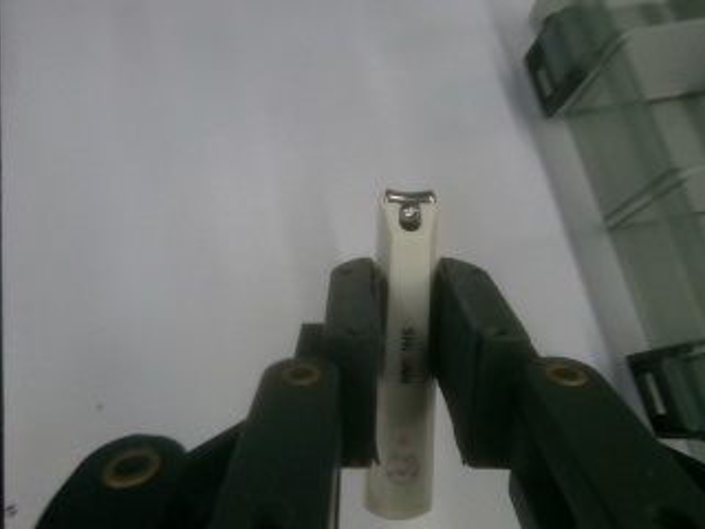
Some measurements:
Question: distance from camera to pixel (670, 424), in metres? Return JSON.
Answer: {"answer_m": 0.141}

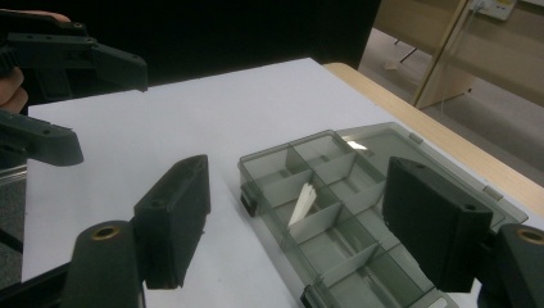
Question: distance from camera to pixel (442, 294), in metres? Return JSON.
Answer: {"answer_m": 0.211}

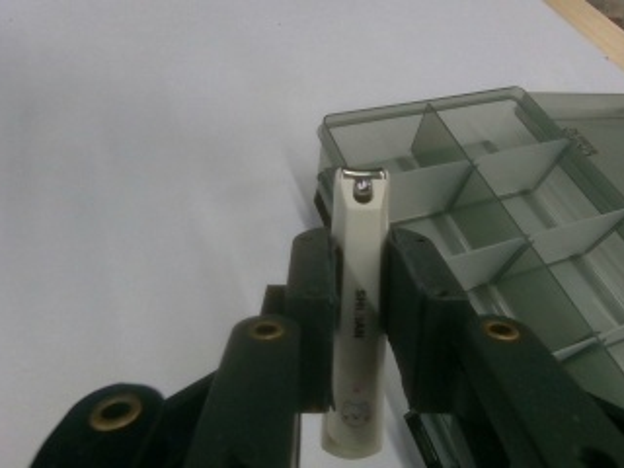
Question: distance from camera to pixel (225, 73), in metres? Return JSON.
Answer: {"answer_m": 0.299}

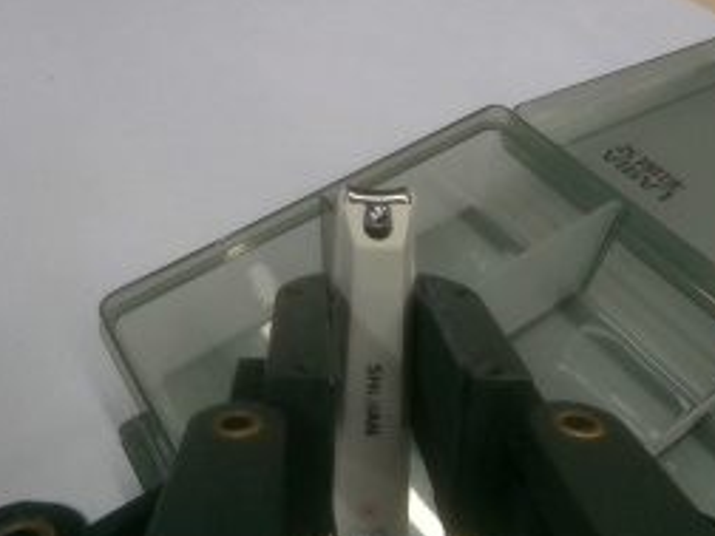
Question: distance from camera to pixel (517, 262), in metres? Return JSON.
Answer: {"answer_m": 0.154}

